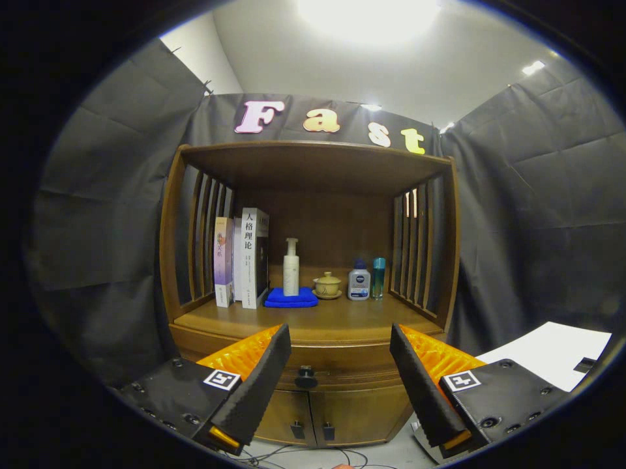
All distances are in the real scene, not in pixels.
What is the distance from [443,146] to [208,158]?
4.677 feet

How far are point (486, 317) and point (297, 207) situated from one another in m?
0.997

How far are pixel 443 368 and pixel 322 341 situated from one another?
0.938 feet

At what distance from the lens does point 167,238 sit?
332 mm

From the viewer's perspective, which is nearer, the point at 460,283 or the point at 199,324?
the point at 199,324

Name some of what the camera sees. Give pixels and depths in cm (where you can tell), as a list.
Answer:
- folded blue cloth (290,299): 50.1 cm
- pale ceiling (329,72)
- countertop (342,319): 41.9 cm
- drawer (342,372): 29.3 cm
- white sheet (550,355)
- wooden cabinet (185,215): 84.0 cm

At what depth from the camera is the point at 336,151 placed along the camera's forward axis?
36.4 cm

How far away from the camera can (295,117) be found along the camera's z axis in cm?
109.7

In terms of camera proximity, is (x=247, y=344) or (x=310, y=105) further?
(x=310, y=105)

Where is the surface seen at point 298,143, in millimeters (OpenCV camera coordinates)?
(-30, -183, 345)

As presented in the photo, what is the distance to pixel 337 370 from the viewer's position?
29.4 centimetres

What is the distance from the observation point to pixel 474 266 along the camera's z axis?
0.826 metres

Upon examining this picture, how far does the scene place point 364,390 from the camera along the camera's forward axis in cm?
28.7

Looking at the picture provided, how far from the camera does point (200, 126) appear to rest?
94.5cm

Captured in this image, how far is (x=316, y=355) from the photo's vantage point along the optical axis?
297 millimetres

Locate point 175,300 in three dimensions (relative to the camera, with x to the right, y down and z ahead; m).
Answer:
(-0.281, 0.143, 0.340)

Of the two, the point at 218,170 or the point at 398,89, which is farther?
the point at 398,89

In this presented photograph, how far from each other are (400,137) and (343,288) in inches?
43.84
